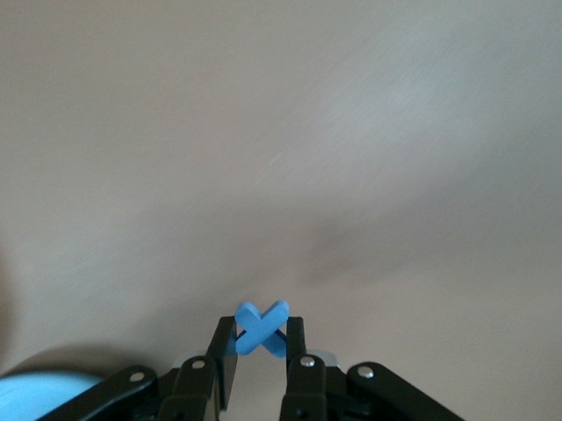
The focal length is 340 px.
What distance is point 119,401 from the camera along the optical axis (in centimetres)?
9.7

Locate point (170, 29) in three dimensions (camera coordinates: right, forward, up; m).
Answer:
(-0.069, 0.207, 0.112)

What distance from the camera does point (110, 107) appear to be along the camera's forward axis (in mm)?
213

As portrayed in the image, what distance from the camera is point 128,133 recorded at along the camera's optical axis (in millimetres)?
214

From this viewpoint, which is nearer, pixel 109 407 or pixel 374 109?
pixel 109 407

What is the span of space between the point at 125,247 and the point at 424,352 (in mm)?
207

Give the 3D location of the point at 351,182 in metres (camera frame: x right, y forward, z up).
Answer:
(0.043, 0.211, 0.018)

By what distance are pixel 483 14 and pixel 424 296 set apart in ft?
0.57

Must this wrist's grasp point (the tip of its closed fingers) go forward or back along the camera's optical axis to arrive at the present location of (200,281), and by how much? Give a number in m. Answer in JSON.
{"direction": "forward", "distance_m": 0.057}

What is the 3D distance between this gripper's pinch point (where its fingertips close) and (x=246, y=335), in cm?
1.9

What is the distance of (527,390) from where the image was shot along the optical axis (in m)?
0.22

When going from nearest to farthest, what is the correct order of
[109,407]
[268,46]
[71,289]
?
[109,407]
[268,46]
[71,289]

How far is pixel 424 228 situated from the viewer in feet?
0.69

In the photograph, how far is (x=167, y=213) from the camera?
0.715 ft

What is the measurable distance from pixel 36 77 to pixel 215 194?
136 millimetres

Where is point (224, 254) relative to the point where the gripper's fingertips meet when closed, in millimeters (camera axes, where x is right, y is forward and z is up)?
(-27, 55, 32)

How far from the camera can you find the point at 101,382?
0.11 meters

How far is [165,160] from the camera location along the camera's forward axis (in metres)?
0.21

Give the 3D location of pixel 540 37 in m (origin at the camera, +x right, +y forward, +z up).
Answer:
(0.152, 0.199, 0.103)

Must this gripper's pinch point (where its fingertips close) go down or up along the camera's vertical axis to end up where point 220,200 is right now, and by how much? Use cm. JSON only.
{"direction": "up", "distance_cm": 6.7}

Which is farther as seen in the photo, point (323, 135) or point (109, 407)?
point (323, 135)

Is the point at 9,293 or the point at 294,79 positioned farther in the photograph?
the point at 9,293

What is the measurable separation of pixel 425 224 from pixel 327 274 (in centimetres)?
6.9

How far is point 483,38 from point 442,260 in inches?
5.37

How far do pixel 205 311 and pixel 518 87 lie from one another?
239 millimetres

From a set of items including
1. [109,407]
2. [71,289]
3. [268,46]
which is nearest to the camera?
[109,407]

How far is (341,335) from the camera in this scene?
22.0 cm
